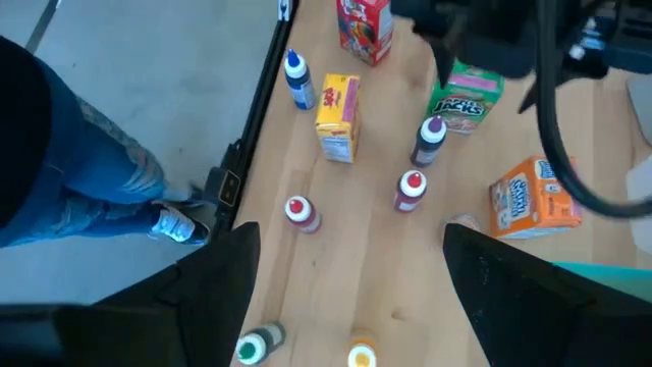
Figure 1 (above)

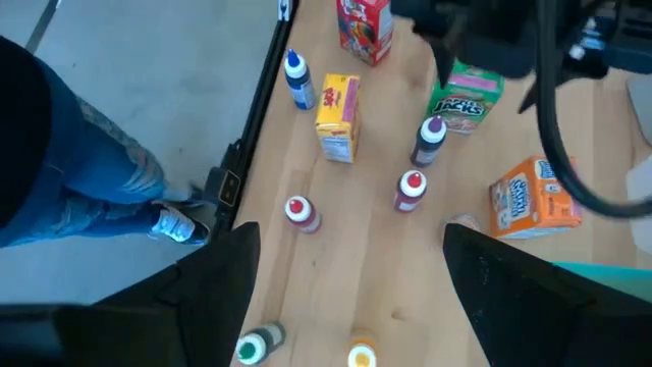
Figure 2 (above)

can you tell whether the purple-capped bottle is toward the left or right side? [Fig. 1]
right
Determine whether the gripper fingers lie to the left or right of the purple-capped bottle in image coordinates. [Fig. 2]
left
